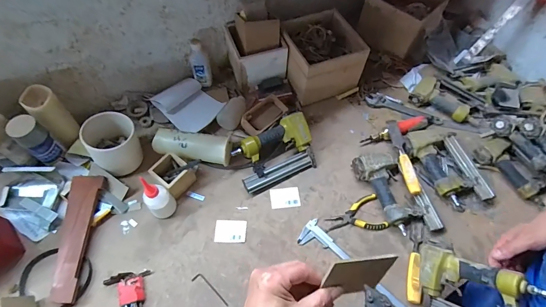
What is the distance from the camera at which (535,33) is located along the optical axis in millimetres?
1161

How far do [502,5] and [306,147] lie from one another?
102.6 centimetres

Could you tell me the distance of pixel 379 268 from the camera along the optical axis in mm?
408

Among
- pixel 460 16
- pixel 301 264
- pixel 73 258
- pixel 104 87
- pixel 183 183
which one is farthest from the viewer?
pixel 460 16

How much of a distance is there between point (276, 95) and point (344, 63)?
0.24 m

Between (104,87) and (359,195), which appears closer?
(359,195)

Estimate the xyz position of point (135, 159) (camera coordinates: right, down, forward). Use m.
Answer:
(-0.402, 0.017, 0.916)

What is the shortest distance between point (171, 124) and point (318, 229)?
0.58 m

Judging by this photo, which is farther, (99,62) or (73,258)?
(99,62)

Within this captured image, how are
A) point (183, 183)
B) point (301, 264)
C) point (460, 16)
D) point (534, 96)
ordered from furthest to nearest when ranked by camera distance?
point (460, 16) > point (534, 96) > point (183, 183) > point (301, 264)

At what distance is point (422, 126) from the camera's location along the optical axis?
1.03 m

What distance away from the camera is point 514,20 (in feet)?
3.89

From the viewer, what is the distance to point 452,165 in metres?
0.93

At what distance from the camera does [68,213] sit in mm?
814

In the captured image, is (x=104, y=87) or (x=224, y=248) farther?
(x=104, y=87)

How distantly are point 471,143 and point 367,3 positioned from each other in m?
0.66

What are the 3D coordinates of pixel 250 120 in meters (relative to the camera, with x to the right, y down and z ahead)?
(-0.069, -0.101, 0.961)

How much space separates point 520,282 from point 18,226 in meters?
1.12

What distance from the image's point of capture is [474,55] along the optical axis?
119.0 centimetres

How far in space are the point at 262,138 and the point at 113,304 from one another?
0.54 metres

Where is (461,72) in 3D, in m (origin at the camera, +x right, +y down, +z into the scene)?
(0.711, -0.305, 1.182)

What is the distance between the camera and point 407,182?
84.8cm

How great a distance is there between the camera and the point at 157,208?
79.0 centimetres
